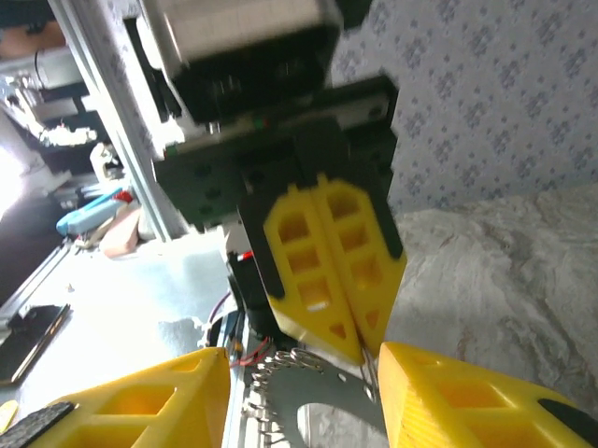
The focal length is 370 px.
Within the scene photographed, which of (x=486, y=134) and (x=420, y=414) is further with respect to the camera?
(x=486, y=134)

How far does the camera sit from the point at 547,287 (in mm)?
514

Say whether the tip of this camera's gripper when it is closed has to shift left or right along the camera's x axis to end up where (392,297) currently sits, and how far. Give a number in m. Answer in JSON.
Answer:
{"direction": "right", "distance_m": 0.031}

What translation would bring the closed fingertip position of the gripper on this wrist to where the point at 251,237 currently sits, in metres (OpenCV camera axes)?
(-0.018, -0.031, 0.033)

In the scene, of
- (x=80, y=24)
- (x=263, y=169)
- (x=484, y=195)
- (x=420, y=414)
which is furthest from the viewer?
(x=484, y=195)

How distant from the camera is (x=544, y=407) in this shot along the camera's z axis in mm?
61

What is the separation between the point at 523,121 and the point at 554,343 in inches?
17.99

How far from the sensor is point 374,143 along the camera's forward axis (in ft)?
0.536

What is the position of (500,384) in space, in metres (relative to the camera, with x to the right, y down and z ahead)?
(0.038, 0.030, 0.069)

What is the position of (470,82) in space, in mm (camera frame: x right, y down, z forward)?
(314, -262, 669)

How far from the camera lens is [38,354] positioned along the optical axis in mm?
574

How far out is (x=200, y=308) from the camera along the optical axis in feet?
1.979

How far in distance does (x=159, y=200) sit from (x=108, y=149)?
0.480 m

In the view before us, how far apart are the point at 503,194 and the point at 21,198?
4.418 ft

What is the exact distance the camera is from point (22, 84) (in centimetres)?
74.7

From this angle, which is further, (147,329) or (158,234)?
(158,234)

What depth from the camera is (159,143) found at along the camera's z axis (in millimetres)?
711

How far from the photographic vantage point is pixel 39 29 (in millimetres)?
696

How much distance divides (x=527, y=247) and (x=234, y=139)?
60.9cm

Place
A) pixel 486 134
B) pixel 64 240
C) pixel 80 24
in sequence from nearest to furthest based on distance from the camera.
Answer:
pixel 80 24 < pixel 486 134 < pixel 64 240

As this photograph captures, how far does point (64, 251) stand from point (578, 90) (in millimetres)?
1137

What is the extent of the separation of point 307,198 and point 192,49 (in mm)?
66

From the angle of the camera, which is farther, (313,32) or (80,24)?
(80,24)

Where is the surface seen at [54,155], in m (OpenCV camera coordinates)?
(-0.804, -0.226, 1.182)

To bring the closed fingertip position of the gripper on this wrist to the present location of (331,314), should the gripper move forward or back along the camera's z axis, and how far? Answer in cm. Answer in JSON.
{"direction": "forward", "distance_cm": 3.0}

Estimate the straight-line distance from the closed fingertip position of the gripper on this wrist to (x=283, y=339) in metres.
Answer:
0.428

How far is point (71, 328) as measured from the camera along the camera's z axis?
616 millimetres
